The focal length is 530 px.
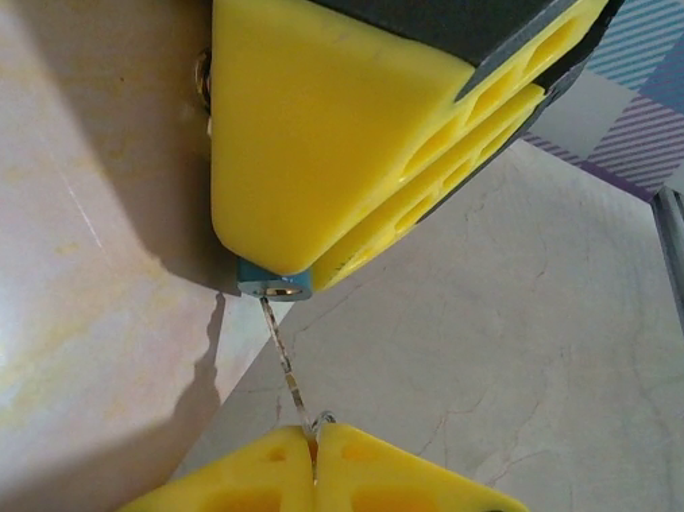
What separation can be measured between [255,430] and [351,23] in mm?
195

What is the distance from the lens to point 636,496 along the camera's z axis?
278mm

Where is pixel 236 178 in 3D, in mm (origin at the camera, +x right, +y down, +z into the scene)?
(-16, -12, 81)

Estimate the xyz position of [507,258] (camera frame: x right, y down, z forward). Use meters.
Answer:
(0.122, 0.001, 0.400)

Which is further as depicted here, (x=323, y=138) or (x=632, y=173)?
(x=632, y=173)

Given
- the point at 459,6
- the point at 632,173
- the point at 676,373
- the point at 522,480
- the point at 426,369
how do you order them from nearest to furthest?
the point at 459,6
the point at 522,480
the point at 426,369
the point at 676,373
the point at 632,173

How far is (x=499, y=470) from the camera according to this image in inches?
10.18

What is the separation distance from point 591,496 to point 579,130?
0.478m

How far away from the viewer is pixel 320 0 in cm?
6.6

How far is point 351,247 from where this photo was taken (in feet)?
0.291

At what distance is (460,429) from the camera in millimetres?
268

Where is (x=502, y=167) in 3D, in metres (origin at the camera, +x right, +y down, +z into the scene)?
(0.153, -0.084, 0.515)

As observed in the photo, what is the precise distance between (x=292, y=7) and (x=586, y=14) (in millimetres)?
41

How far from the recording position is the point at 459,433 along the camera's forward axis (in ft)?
0.872

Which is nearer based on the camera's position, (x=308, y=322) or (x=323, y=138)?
(x=323, y=138)

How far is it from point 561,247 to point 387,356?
22.8 cm

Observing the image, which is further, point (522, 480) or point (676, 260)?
point (676, 260)

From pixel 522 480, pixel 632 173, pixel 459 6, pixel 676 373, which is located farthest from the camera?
pixel 632 173

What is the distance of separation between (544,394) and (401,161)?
277mm

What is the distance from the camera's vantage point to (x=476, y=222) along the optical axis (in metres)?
0.420

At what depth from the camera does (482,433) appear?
0.271 meters

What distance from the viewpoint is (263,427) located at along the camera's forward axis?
229 millimetres

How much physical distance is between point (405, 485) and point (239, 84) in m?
0.060
